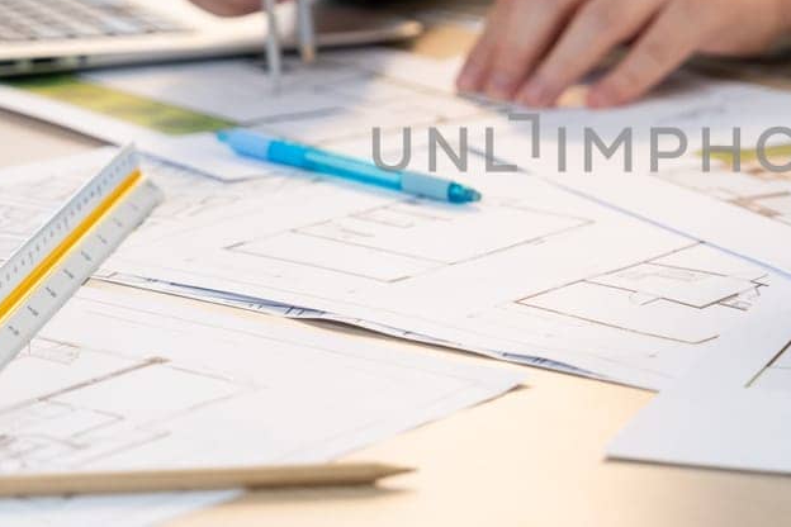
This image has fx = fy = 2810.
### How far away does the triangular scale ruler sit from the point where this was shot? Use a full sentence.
The depth of the triangular scale ruler is 882 mm.

